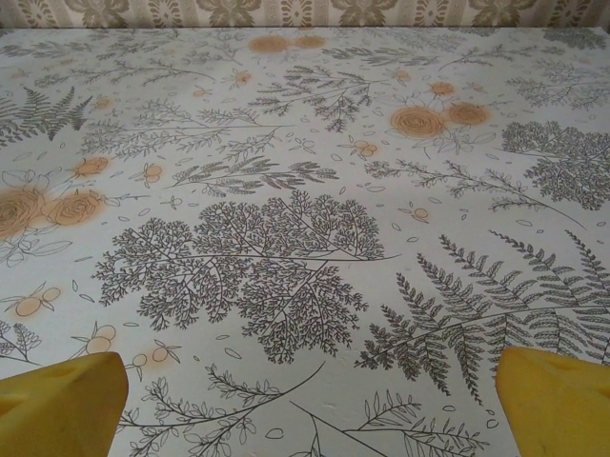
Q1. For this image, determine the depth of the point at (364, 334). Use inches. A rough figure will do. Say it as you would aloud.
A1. Seven inches.

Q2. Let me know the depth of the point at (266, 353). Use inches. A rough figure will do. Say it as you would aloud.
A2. Seven inches.

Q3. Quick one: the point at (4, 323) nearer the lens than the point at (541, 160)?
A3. Yes.

